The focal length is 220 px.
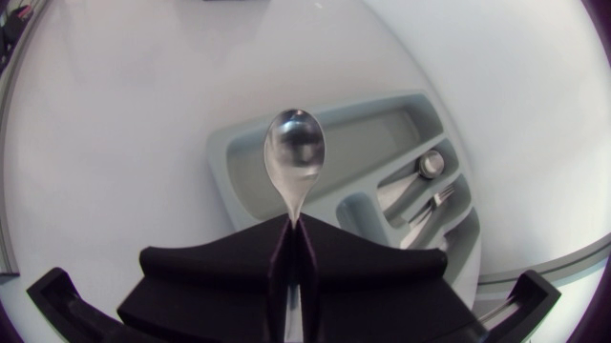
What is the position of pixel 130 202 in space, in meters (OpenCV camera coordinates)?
(-0.142, 0.036, 0.142)

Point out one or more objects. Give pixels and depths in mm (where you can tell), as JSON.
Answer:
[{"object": "spoon", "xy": [293, 151]}, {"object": "tray", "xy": [371, 129], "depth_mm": 297}]

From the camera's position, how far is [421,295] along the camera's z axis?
36mm

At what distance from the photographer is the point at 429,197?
271 mm

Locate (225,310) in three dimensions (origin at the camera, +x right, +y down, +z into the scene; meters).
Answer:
(-0.015, 0.031, 0.035)

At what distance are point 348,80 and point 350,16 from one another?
0.865 feet

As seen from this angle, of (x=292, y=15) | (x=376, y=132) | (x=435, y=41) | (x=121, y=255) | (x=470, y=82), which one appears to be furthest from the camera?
(x=435, y=41)

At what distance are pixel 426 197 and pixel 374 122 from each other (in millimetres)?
135

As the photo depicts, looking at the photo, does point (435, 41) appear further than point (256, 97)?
Yes

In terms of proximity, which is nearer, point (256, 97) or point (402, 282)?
point (402, 282)

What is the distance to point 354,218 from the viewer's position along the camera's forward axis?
209mm

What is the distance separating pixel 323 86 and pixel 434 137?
18.3cm

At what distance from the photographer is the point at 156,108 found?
179 mm

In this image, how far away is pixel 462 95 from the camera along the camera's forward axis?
451 millimetres

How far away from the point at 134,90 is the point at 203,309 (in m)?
0.230

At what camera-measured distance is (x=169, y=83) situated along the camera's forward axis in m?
0.193

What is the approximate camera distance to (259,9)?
301 millimetres

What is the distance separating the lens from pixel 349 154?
0.855ft
